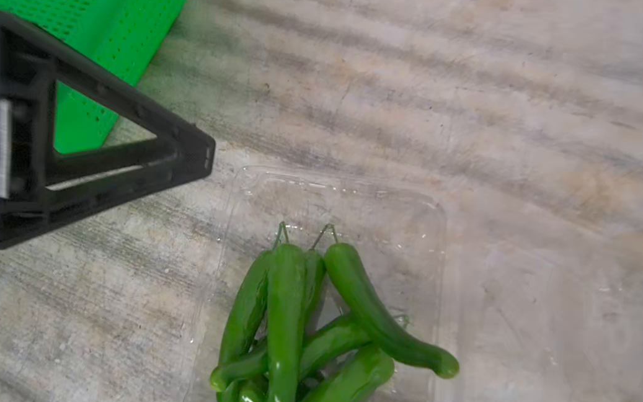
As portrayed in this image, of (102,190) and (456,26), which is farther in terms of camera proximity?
(456,26)

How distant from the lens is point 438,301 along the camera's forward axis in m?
0.270

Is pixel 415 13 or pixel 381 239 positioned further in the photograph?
pixel 415 13

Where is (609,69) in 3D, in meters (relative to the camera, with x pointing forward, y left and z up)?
(0.335, -0.213, 0.090)

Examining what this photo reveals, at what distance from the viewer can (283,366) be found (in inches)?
8.05

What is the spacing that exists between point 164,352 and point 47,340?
8.3 cm

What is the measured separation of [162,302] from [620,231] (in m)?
0.307

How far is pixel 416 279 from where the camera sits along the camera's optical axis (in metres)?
0.276

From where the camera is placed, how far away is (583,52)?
1.122 feet

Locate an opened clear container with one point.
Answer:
(387, 203)

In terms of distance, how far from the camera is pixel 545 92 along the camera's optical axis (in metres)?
0.329

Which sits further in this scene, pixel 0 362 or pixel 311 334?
pixel 0 362

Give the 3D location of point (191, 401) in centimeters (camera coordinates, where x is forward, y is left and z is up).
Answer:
(24.9, 8.2, -11.7)

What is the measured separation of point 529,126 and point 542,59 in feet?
0.193

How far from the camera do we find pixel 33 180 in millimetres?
118

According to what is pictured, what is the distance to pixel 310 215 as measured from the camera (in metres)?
0.296

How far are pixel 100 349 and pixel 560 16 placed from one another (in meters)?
0.415

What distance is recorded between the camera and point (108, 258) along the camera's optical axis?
0.938ft
